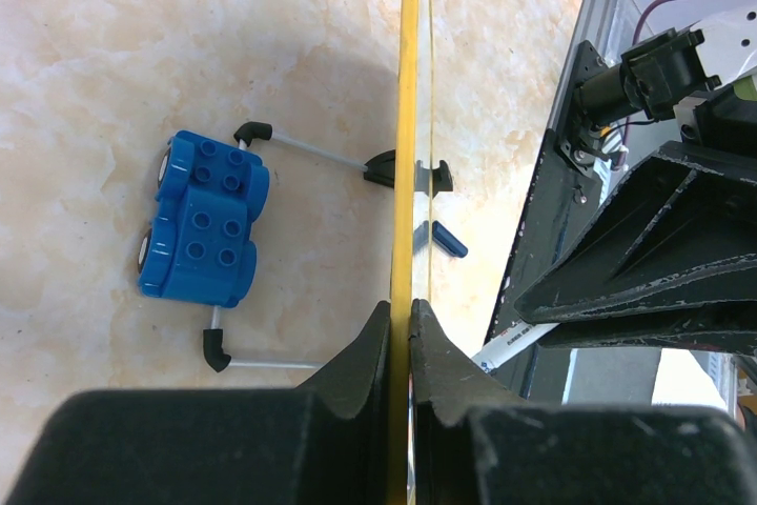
Operator: What's the grasp width for the blue block at column 200, row 262?
Robot: 4.9 cm
Operator: Camera-to-blue block at column 200, row 262 range?
Robot: 23.1 cm
Operator: Longest visible extent of the blue block at column 200, row 262?
Robot: 9.2 cm
